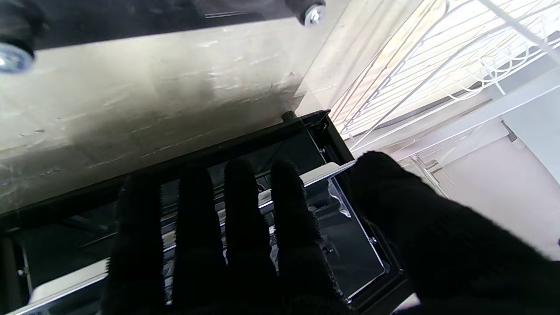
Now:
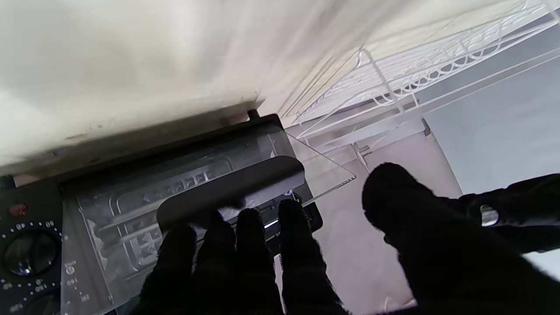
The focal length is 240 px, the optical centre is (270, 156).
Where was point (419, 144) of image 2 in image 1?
[503, 153]
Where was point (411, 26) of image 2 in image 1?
out of view
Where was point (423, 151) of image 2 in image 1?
[512, 161]
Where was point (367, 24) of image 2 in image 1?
out of view
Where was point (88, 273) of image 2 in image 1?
out of view
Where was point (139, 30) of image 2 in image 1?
out of view
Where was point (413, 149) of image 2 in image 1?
[497, 160]
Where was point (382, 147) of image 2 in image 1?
[454, 160]
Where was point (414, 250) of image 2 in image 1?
on the gripper
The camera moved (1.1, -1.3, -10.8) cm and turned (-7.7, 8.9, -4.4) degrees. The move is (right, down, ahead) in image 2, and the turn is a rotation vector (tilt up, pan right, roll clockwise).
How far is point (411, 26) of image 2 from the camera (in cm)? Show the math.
Same point in image 1: out of view, so can't triangulate
Depth: about 28.6 cm
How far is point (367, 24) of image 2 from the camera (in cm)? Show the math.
Same point in image 1: out of view, so can't triangulate
Depth: about 23.4 cm
